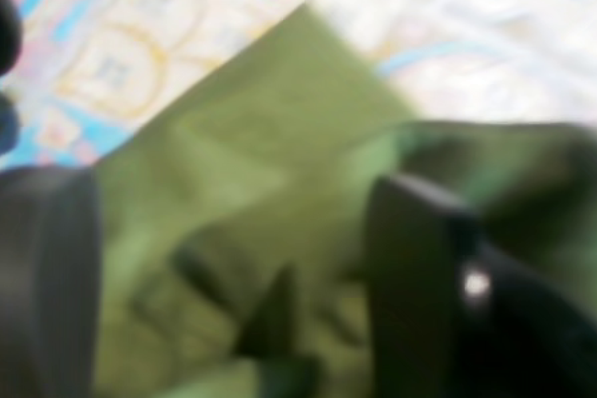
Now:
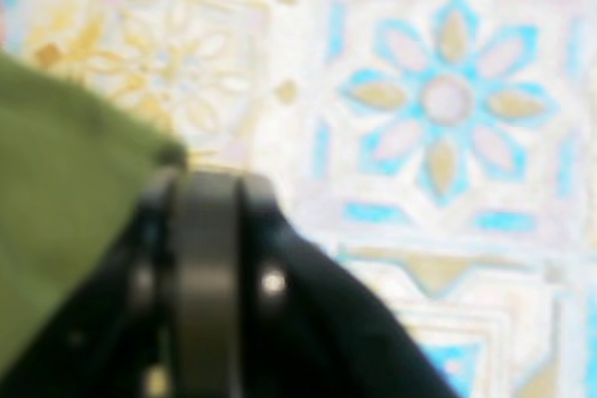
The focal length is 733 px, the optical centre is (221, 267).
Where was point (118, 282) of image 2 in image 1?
on the gripper
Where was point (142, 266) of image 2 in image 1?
on the gripper
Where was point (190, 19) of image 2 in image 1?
out of view
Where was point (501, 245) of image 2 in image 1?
out of view
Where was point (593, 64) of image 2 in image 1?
out of view
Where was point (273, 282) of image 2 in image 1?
on the gripper
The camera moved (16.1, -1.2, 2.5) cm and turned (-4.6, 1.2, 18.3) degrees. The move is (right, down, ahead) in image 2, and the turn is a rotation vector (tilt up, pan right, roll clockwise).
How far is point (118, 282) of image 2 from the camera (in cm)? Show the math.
In image 1: it moves with the camera, so can't triangulate
Estimated depth ~ 9.1 cm
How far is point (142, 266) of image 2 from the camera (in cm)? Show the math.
In image 1: it moves with the camera, so can't triangulate
Estimated depth ~ 9.4 cm
